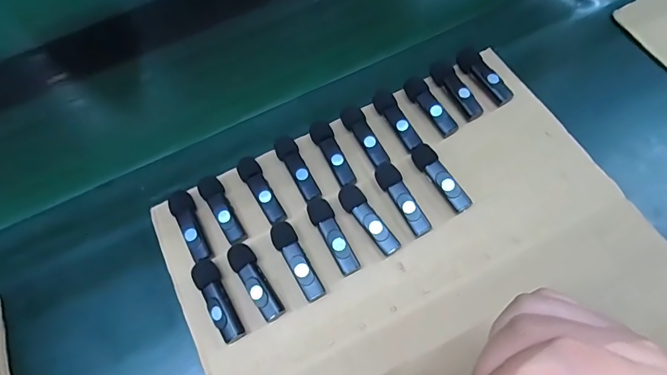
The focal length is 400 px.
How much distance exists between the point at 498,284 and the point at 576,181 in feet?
0.365

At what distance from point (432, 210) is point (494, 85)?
0.130 meters

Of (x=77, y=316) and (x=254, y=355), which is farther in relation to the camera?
(x=77, y=316)

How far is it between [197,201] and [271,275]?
9.2cm

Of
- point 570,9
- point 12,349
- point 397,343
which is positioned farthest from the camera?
point 570,9

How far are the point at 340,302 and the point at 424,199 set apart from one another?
107 millimetres

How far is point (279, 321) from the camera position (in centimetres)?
30.5

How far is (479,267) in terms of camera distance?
0.309 metres

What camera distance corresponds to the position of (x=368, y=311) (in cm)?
30.3

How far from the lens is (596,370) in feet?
0.453

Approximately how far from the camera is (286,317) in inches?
12.05

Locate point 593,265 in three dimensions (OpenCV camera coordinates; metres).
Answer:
(0.194, 0.058, 0.302)

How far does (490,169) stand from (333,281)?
165mm

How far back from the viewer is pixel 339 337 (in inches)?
11.73

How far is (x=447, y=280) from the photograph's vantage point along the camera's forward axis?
1.003 ft

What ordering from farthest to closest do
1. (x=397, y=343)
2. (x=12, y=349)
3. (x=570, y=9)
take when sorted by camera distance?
(x=570, y=9), (x=12, y=349), (x=397, y=343)

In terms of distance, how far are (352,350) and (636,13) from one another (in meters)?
0.695

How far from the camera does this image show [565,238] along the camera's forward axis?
12.38 inches

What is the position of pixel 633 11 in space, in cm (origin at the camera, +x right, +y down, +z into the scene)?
(47.4, -27.8, 63.9)

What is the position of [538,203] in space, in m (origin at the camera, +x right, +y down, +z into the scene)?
(0.165, 0.013, 0.326)

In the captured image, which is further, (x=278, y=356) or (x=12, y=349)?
(x=12, y=349)

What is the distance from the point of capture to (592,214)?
1.042ft
